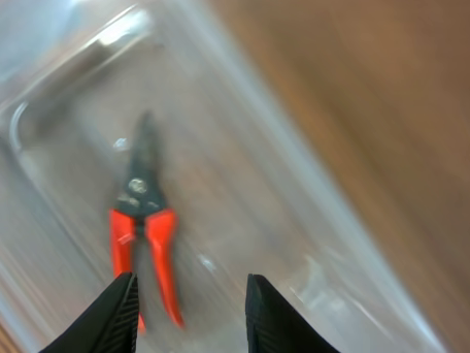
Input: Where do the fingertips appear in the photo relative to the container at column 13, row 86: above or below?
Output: below
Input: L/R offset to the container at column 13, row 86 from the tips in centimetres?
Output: 15.3 centimeters to the left
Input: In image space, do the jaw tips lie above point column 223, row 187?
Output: no
